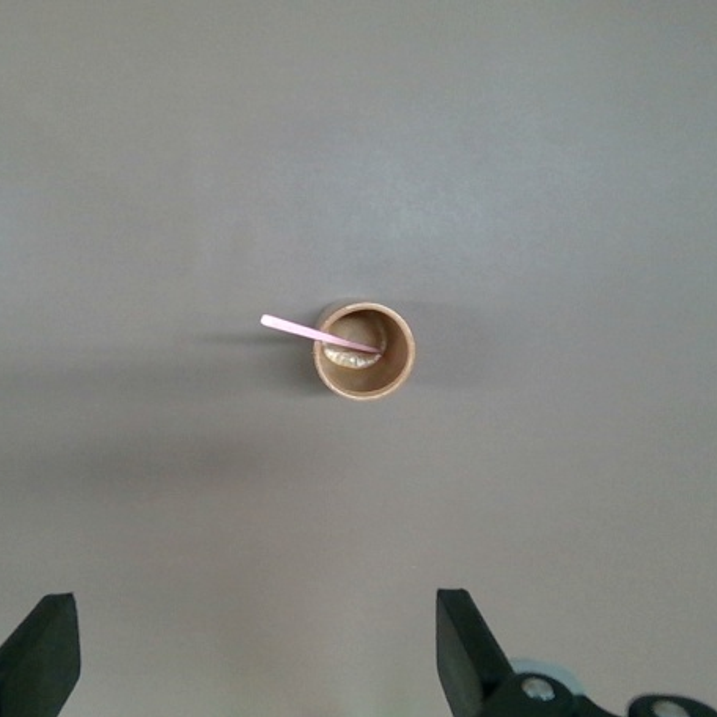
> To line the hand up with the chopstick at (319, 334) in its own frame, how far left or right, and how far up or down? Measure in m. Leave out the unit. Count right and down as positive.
0.03, -0.06
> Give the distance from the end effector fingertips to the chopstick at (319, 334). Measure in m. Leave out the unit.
0.34
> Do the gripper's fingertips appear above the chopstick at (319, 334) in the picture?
no
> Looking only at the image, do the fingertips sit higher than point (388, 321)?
no
